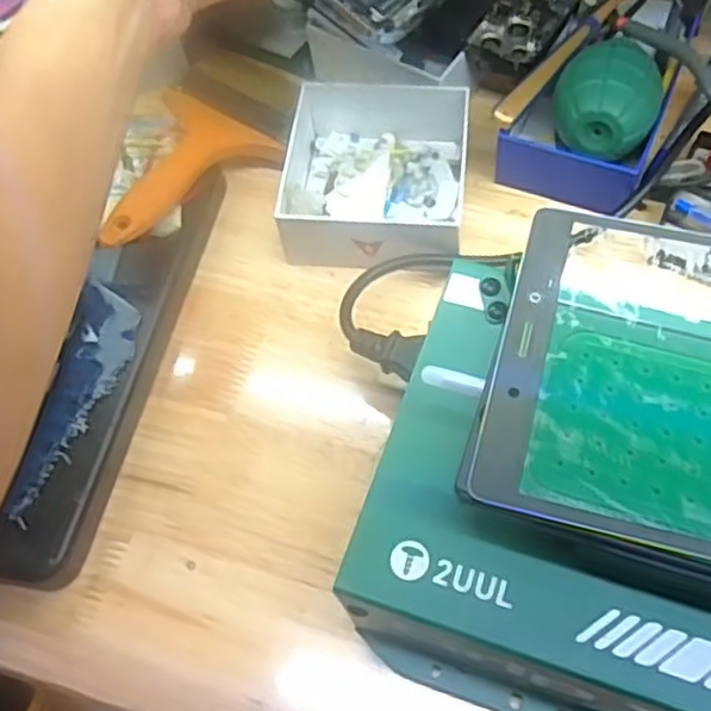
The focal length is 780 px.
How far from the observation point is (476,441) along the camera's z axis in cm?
25.7

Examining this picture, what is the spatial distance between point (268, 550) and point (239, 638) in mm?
41

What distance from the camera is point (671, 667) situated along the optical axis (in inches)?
10.18

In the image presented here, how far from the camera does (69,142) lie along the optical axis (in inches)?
12.66

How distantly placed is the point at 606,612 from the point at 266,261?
10.91 inches

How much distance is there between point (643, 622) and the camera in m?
0.265

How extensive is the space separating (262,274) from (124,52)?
15.2cm

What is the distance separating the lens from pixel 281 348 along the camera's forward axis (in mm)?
435

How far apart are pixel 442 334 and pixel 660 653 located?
14.1 cm

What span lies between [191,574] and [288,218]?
0.188 meters

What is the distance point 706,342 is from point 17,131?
268mm

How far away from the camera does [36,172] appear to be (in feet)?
1.012

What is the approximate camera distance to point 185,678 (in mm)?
363

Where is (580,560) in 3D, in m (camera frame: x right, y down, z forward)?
(0.077, 0.070, 0.266)

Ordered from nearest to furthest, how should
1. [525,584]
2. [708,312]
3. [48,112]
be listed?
[525,584]
[48,112]
[708,312]

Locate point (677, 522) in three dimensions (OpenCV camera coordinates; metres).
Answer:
(0.099, 0.051, 0.237)

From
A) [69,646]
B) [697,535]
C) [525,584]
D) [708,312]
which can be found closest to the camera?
[697,535]

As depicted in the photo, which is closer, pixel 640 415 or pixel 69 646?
pixel 640 415

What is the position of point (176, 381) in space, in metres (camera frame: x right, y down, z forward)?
(-0.098, 0.014, 0.439)

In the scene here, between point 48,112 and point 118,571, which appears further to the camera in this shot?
point 118,571

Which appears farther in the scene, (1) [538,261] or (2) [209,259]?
(2) [209,259]

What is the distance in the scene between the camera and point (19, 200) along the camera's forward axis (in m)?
0.303

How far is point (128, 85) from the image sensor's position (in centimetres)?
34.7
